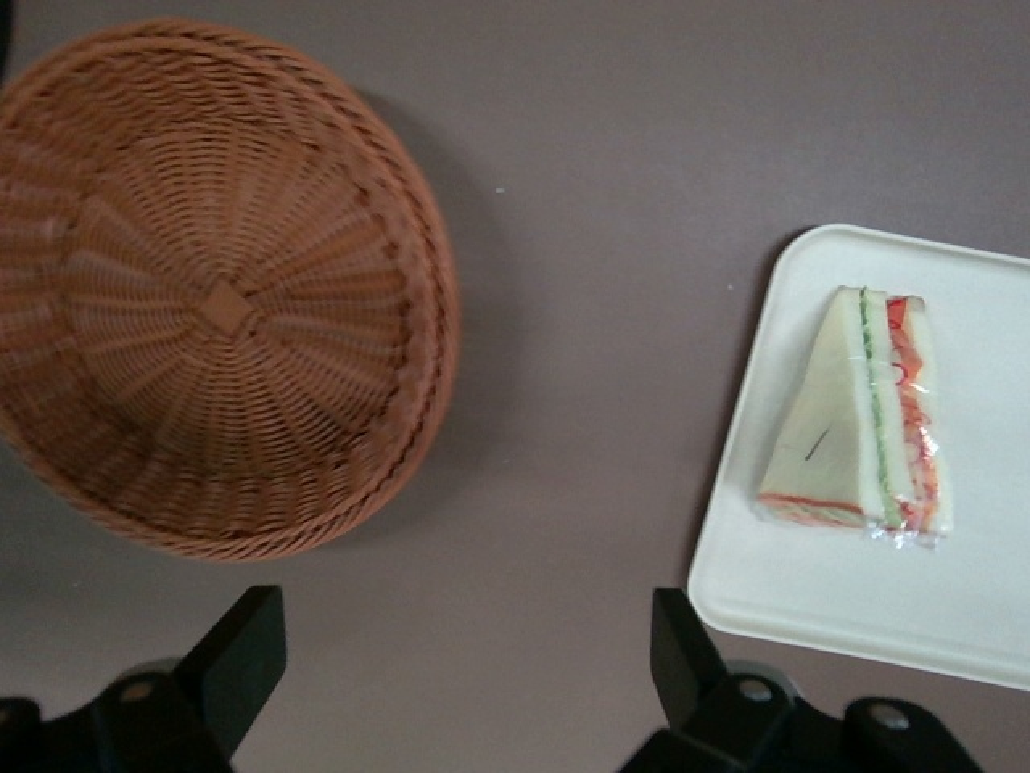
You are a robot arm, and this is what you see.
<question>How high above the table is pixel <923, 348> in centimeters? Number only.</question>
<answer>3.5</answer>
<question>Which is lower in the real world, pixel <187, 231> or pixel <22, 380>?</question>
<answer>pixel <187, 231></answer>
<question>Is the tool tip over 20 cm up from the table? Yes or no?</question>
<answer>Yes</answer>
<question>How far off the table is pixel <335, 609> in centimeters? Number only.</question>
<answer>0.0</answer>
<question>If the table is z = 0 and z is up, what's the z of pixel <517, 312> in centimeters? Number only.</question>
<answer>0.0</answer>
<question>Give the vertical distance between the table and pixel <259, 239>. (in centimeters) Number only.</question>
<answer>1.9</answer>
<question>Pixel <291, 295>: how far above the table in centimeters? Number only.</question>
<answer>1.7</answer>
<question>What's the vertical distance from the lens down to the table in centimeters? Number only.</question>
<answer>38.5</answer>
